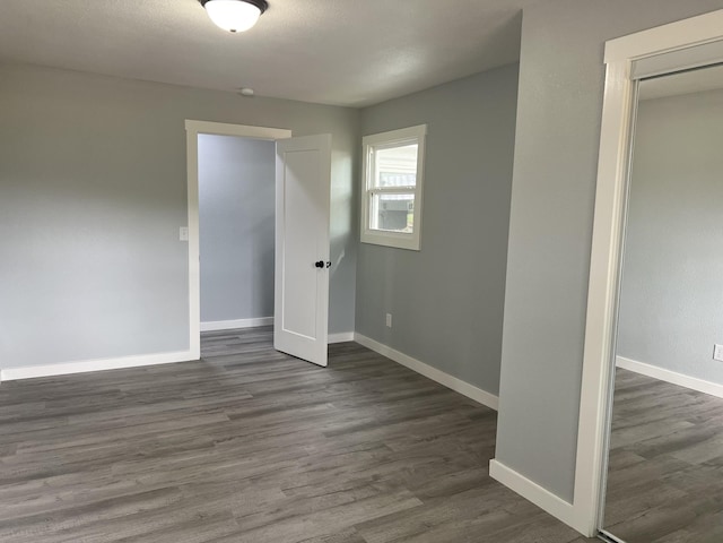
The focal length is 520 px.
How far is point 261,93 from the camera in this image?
462 cm

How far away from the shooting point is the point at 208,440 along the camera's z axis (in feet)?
10.3

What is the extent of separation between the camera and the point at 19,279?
157 inches

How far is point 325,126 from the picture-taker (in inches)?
201

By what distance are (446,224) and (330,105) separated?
189cm

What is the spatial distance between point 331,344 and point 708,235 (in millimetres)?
3848

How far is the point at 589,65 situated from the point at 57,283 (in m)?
4.02

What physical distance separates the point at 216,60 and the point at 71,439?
2.62 meters

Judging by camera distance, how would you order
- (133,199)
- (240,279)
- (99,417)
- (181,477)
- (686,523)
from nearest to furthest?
(686,523), (181,477), (99,417), (133,199), (240,279)

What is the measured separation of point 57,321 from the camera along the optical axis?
414 centimetres

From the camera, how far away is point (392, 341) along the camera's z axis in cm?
491

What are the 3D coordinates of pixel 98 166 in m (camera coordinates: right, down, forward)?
(-2.12, -0.84, 4.16)

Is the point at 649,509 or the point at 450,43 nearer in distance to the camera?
the point at 649,509

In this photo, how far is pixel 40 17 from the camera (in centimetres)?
280

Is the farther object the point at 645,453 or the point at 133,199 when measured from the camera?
the point at 133,199

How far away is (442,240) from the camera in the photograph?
418cm

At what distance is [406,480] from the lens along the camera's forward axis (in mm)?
2738

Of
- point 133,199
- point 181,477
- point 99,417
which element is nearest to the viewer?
point 181,477

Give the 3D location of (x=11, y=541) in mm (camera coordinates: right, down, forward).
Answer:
(-1456, 1122, 2146)

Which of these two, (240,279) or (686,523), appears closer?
(686,523)

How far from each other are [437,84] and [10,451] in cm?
380

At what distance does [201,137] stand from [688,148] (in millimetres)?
4811

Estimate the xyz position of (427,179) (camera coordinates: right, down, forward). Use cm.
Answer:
(55, -77, 431)
